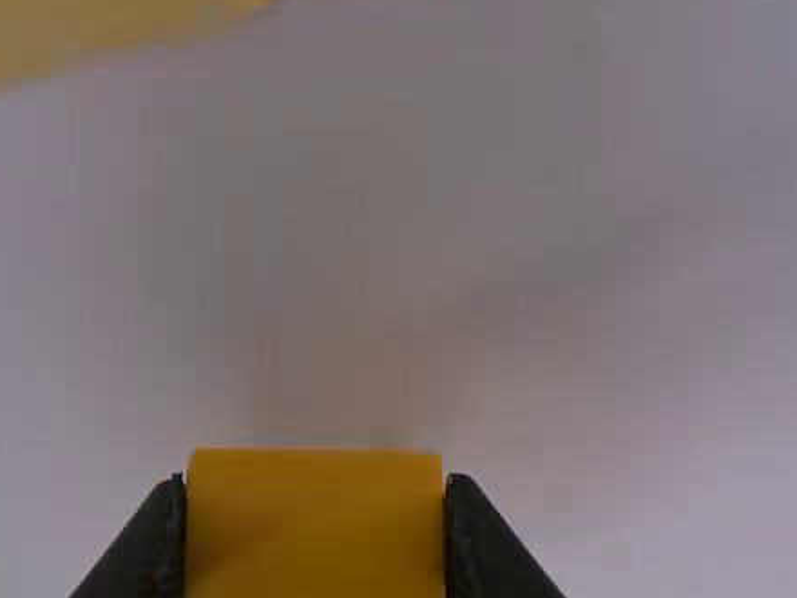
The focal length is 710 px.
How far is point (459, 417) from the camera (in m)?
0.128
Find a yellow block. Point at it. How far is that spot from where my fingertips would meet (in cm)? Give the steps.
Where the fingertips would meet: at (318, 520), depth ≈ 9.5 cm
Yellow block: at (314, 546), depth ≈ 8.7 cm
Ahead = object depth - fingertip depth = 8.7 - 9.5 = -0.8 cm
Right of the fingertips ≈ -0.1 cm
Down from the fingertips ≈ 0.0 cm
Straight-line distance = √(ahead² + right² + down²) = √((-0.8)² + (-0.1)² + 0.0²) = 0.8 cm
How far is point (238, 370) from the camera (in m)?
0.123
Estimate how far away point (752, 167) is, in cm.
9.7
